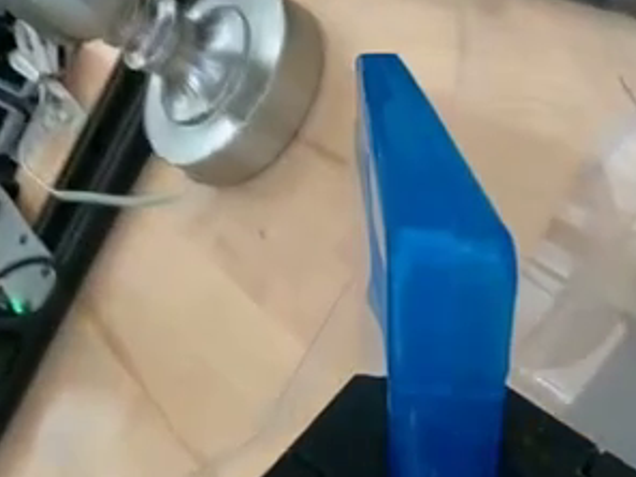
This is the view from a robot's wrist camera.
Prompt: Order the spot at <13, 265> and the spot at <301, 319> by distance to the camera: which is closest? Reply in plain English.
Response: When the spot at <13, 265> and the spot at <301, 319> are compared by distance to the camera, the closer is the spot at <301, 319>.

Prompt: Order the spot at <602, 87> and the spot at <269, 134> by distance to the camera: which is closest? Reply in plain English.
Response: When the spot at <602, 87> and the spot at <269, 134> are compared by distance to the camera, the closer is the spot at <602, 87>.

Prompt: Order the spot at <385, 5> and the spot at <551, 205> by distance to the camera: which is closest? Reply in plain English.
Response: When the spot at <385, 5> and the spot at <551, 205> are compared by distance to the camera, the closer is the spot at <551, 205>.

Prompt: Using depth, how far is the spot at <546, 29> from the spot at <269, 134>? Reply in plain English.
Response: Measured point to point, the spot at <546, 29> and the spot at <269, 134> are 0.164 m apart.

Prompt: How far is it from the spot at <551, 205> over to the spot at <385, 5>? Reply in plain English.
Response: The spot at <551, 205> and the spot at <385, 5> sit about 0.168 m from each other.

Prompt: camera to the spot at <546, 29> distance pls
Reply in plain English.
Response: Relative to the camera, the spot at <546, 29> sits at a depth of 0.321 m.

